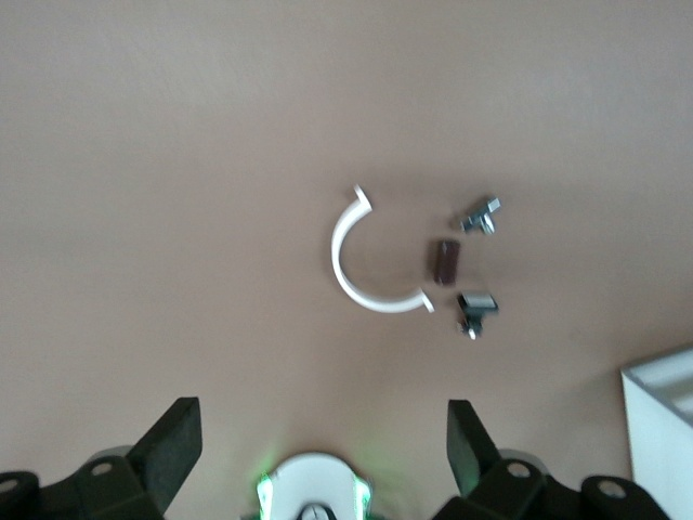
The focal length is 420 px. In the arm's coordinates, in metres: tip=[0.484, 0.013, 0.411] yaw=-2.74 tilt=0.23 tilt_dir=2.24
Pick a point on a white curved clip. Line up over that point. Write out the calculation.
White curved clip: at (360, 208)
Spot straight below the gripper: (321, 216)
Error right in the picture ≈ 0.051 m
Error up in the picture ≈ 0.012 m
Picture right, in the arm's axes = (cos(yaw), sin(yaw)) = (cos(-2.74), sin(-2.74)) = (-0.920, -0.391)
Picture up, in the arm's axes = (-sin(yaw), cos(yaw)) = (0.391, -0.920)
Move = error right × picture right + error up × picture up = 0.051 × (-0.920, -0.391) + 0.012 × (0.391, -0.920) = (-0.042, -0.031) m
New position = tip + move = (0.484, 0.013) + (-0.042, -0.031) = (0.442, -0.018) m
Distance to move = √((-0.042)² + (-0.031)²) = 0.052 m
Lined up already (within 0.02 m)? 0.052 ≥ 0.02, so no
